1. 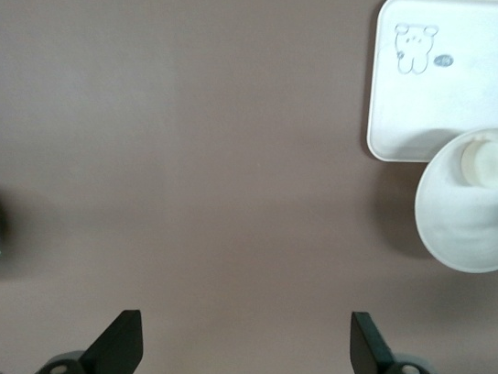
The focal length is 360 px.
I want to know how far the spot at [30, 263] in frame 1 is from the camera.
53.4 cm.
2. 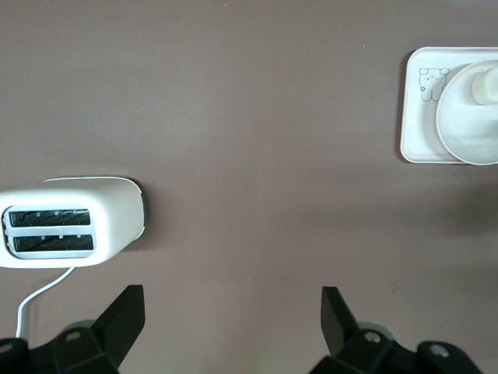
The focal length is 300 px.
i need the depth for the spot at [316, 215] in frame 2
63.4 cm.
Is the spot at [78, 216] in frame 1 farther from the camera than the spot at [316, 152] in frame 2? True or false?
False.
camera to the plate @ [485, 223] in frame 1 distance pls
53.7 cm.
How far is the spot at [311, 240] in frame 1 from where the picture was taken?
53.6 cm.
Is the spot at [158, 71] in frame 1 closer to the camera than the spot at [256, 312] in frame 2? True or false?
True.
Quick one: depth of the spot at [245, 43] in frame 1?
47.8 cm.
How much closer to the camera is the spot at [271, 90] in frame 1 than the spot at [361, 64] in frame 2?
9.6 cm.
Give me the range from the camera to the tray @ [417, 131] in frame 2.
60.3 cm.
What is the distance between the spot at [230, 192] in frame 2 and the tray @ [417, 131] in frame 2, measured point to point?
39.7 cm.
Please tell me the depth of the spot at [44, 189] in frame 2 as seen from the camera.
48.2 cm.
